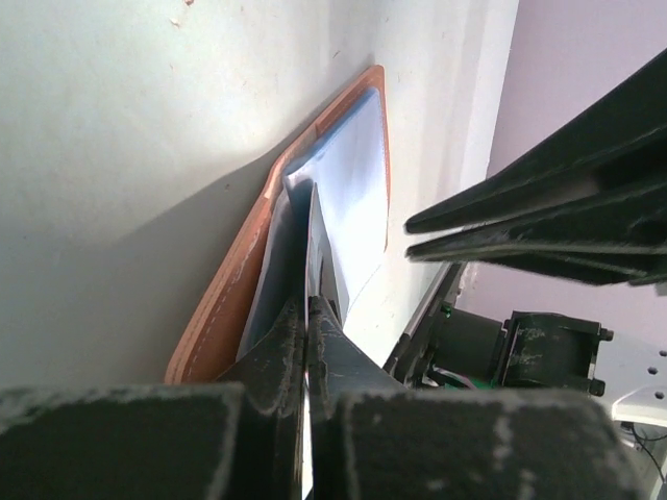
> What's the depth to pixel [236, 24]? Round it.
11 cm
> Give the 3D distance separating pixel [370, 454] and pixel [452, 318]. Round it.
43 cm
> Tell me the distance from the viewpoint to pixel [452, 318]. Round it.
44 cm
